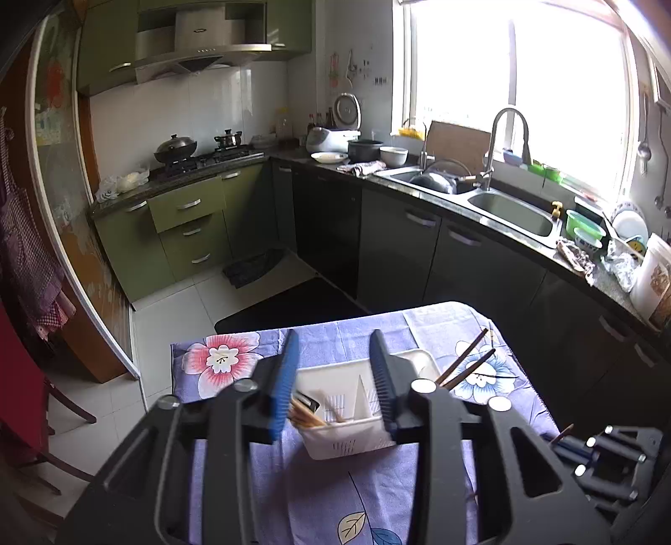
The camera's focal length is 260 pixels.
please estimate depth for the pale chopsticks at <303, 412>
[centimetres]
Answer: 19.3
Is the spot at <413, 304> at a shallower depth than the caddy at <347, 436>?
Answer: Nope.
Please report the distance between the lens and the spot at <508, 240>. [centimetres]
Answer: 64.2
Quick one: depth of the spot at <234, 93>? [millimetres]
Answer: 1646
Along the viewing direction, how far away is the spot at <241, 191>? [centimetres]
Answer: 160.8
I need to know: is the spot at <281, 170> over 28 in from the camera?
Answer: Yep.
